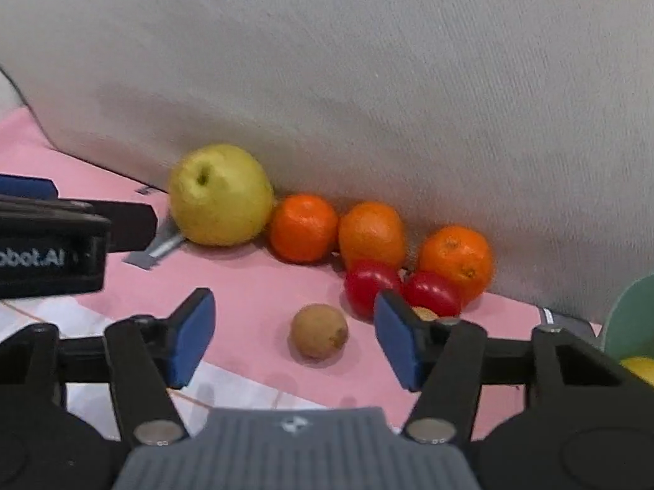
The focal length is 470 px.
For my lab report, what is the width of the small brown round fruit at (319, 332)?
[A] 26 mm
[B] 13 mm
A
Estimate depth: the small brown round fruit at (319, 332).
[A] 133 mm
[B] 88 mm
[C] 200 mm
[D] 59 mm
C
